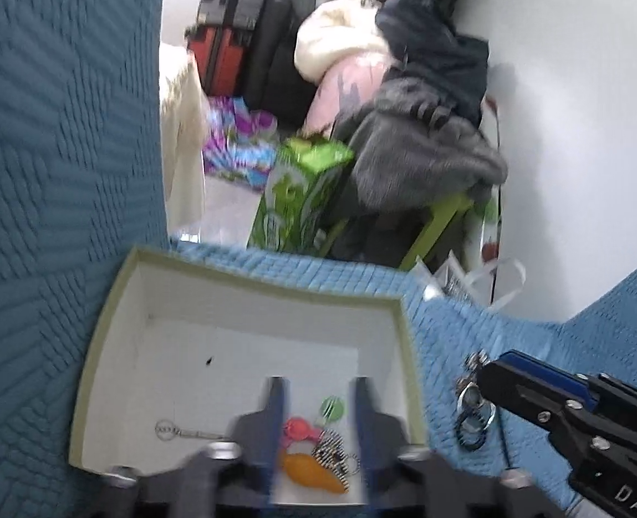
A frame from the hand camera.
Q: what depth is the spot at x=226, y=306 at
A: Around 0.305 metres
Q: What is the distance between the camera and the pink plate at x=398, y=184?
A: There isn't a pink plate in this view.
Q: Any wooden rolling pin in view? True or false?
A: False
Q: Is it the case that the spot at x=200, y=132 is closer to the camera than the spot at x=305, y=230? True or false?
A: True
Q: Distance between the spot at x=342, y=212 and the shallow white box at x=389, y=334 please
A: Around 0.633 metres
